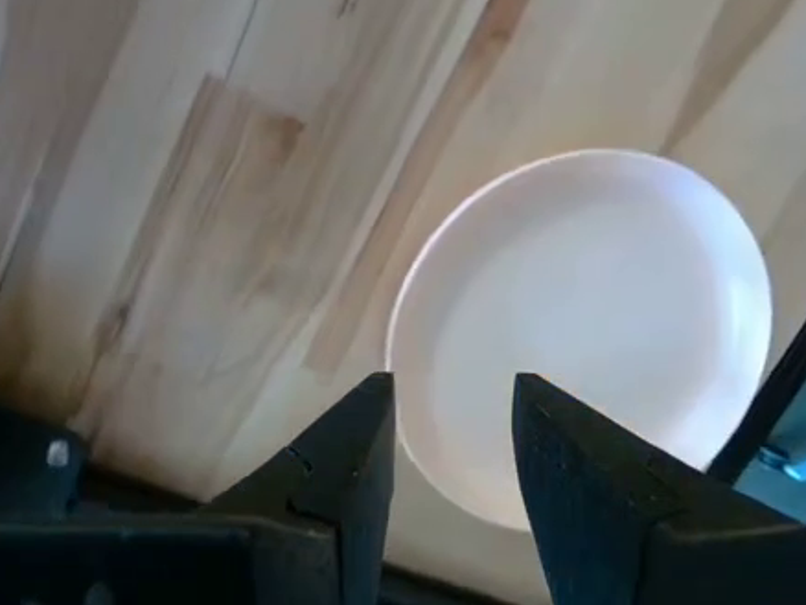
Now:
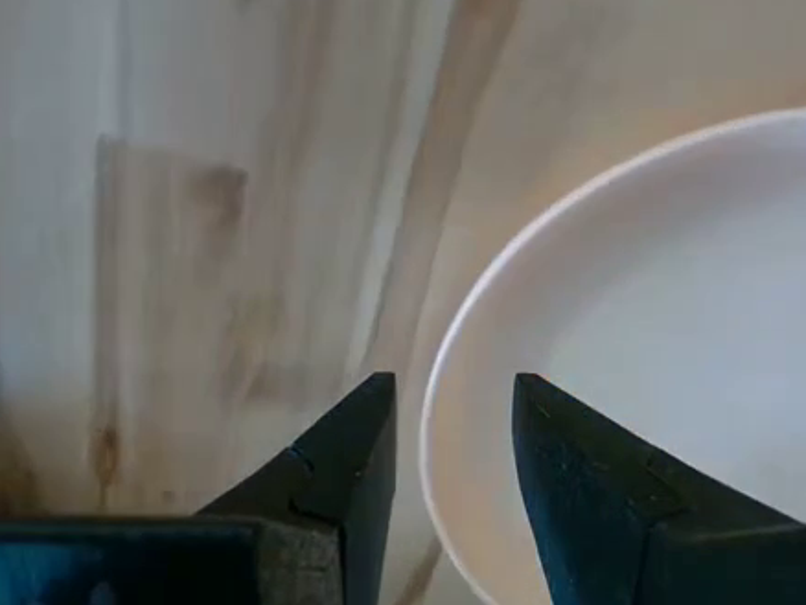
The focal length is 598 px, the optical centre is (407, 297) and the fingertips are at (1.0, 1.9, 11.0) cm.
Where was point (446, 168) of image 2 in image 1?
[433, 150]
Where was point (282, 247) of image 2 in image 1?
[315, 180]
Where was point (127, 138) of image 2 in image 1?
[228, 79]
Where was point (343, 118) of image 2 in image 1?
[379, 102]
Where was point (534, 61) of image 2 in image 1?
[496, 99]
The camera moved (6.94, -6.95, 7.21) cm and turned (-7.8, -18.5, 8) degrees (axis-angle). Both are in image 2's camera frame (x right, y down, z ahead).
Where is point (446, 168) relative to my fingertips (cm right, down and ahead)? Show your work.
Same point in image 1: (433, 150)
Lens distortion: small
Without the rotation = (433, 150) rotated by (7.8, 18.5, -8) degrees = (612, 30)
Shift in x = 612 − 446 = 166 px
Pixels from centre = 612 − 407 = 205 px
Depth = (focal length × move right − pixels from centre × move ahead) / shift = (598 × 6.94 − 205 × 7.21) / 166 = (4150.12 − 1478.05) / 166 = 2672.07 / 166 = 16.1 cm
Right of the camera = (x − centre x) × depth / focal length = (446 − 407) × 16.1 / 598 = 1.1 cm
Down from the camera = (y − centre y) × depth / focal length = (168 − 297) × 16.1 / 598 = -3.5 cm
From the fingertips = (right, down, depth) − fingertips = (1.1, -3.5, 16.1) − (1.0, 1.9, 11.0) = (0.1, -5.4, 5.1) cm
Would the fingertips close on that exact spot? no
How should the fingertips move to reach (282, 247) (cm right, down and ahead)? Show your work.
Same point in image 1: (315, 180)
Lens distortion: small
Without the rotation = (315, 180) rotated by (7.8, 18.5, -8) degrees = (488, 93)
Shift in x = 488 − 282 = 206 px
Pixels from centre = 488 − 407 = 81 px
Depth = (focal length × move right − pixels from centre × move ahead) / shift = (598 × 6.94 − 81 × 7.21) / 206 = (4150.12 − 584.01) / 206 = 3566.11 / 206 = 17.3 cm
Right of the camera = (x − centre x) × depth / focal length = (282 − 407) × 17.3 / 598 = -3.6 cm
Down from the camera = (y − centre y) × depth / focal length = (247 − 297) × 17.3 / 598 = -1.4 cm
From the fingertips = (right, down, depth) − fingertips = (-3.6, -1.4, 17.3) − (1.0, 1.9, 11.0) = (-4.6, -3.3, 6.3) cm
Would the fingertips close on that exact spot? no
